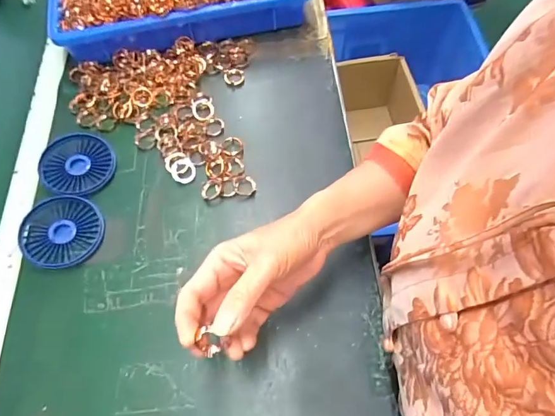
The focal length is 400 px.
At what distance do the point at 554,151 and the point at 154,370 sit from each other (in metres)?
0.380

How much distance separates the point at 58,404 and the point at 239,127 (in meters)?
0.375

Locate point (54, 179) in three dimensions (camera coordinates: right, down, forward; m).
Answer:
(-0.268, -0.034, 0.483)

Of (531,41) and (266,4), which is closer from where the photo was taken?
(531,41)

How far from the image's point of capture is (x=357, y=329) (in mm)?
407

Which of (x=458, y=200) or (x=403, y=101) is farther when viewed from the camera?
(x=403, y=101)

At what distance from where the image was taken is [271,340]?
403 mm

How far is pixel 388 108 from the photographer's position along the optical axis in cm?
103.0

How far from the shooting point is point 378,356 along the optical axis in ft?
1.289

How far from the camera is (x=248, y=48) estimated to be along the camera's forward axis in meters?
0.591

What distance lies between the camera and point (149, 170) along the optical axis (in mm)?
501

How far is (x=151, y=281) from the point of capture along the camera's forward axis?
1.437 ft

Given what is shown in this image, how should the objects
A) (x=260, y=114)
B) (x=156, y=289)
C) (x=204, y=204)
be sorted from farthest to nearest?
(x=260, y=114) > (x=204, y=204) > (x=156, y=289)

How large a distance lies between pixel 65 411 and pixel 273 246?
0.270m

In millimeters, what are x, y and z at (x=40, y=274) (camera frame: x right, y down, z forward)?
(-262, 74, 443)

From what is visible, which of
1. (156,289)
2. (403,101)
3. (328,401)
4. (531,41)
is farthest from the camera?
(403,101)

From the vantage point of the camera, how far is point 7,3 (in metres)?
0.705

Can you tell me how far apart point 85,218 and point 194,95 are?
0.714ft

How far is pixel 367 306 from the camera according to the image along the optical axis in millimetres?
416

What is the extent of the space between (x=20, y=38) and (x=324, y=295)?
2.255 feet

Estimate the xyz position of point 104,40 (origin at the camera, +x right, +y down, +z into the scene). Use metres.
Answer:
(-0.237, -0.230, 0.553)

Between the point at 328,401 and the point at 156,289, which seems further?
the point at 156,289

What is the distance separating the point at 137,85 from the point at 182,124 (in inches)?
3.91
